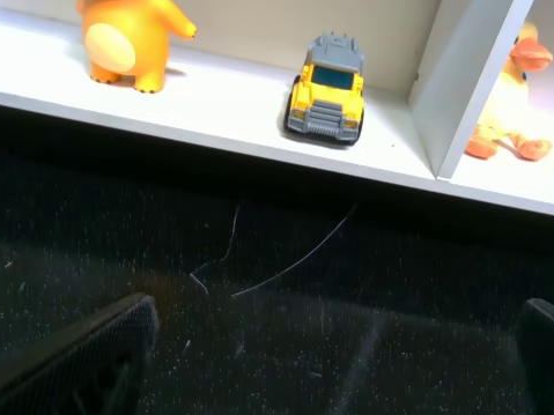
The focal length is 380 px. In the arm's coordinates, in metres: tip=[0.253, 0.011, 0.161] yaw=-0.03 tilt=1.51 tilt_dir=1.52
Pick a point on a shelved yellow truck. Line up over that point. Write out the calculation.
Shelved yellow truck: at (325, 110)
Spot straight below the gripper: below the image
Error right in the image ≈ -0.004 m
Error up in the image ≈ 0.212 m
Image right, in the arm's axes = (cos(yaw), sin(yaw)) = (cos(-0.03), sin(-0.03)) = (1.000, -0.030)
Image up, in the arm's axes = (-sin(yaw), cos(yaw)) = (0.030, 1.000)
Move = error right × image right + error up × image up = -0.004 × (1.000, -0.030) + 0.212 × (0.030, 1.000) = (0.002, 0.212) m
New position = tip + move = (0.253, 0.011) + (0.002, 0.212) = (0.255, 0.223) m
Distance to move = √(0.002² + 0.212²) = 0.212 m
Lined up before moving (within 0.02 m)? 0.212 ≥ 0.02, so no
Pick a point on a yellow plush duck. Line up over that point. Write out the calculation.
Yellow plush duck: at (504, 115)
Spot straight below the gripper: below the image
Error right in the image ≈ 0.159 m
Error up in the image ≈ 0.286 m
Image right, in the arm's axes = (cos(yaw), sin(yaw)) = (cos(-0.03), sin(-0.03)) = (1.000, -0.030)
Image up, in the arm's axes = (-sin(yaw), cos(yaw)) = (0.030, 1.000)
Move = error right × image right + error up × image up = 0.159 × (1.000, -0.030) + 0.286 × (0.030, 1.000) = (0.168, 0.281) m
New position = tip + move = (0.253, 0.011) + (0.168, 0.281) = (0.421, 0.292) m
Distance to move = √(0.168² + 0.281²) = 0.327 m
Lined up before moving (within 0.02 m)? 0.327 ≥ 0.02, so no
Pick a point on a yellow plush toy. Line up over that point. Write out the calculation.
Yellow plush toy: at (127, 23)
Spot straight below the gripper: below the image
Error right in the image ≈ -0.166 m
Error up in the image ≈ 0.243 m
Image right, in the arm's axes = (cos(yaw), sin(yaw)) = (cos(-0.03), sin(-0.03)) = (1.000, -0.030)
Image up, in the arm's axes = (-sin(yaw), cos(yaw)) = (0.030, 1.000)
Move = error right × image right + error up × image up = -0.166 × (1.000, -0.030) + 0.243 × (0.030, 1.000) = (-0.159, 0.248) m
New position = tip + move = (0.253, 0.011) + (-0.159, 0.248) = (0.094, 0.259) m
Distance to move = √((-0.159)² + 0.248²) = 0.295 m
Lined up before moving (within 0.02 m)? 0.295 ≥ 0.02, so no
